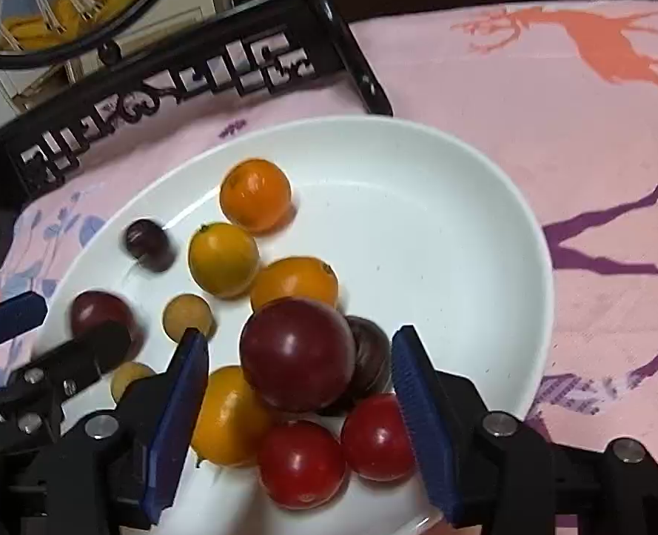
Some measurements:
Input: Work out how far the surface at (454,301) is from the surface at (454,189). Answer in inches. Answer in a sentence.
Output: The surface at (454,189) lies at a distance from the surface at (454,301) of about 2.3in.
Input: Not the pixel distance, the real one: how far is the surface at (482,327) from the surface at (441,195) (inches)? Answer in a sentence.
Output: The distance separating the surface at (482,327) and the surface at (441,195) is roughly 3.0in.
Input: Quick check: how far is the surface at (296,308) from the surface at (182,197) (inches)? Answer in a sentence.
Output: A string stretched from the surface at (296,308) to the surface at (182,197) would measure 7.0in.
Input: How far is the surface at (454,301) from where the picture was taken (inches)? Answer in a sentence.
Output: The surface at (454,301) has a depth from the camera of 7.7in.
Input: The surface at (182,197) is how far from the camera (inches)? Answer in a sentence.
Output: By my estimate, the surface at (182,197) is 11.1in from the camera.
Input: Does the surface at (482,327) lie farther from the camera than the surface at (454,189)? Write 1 for yes and 0 for no.
Output: 0
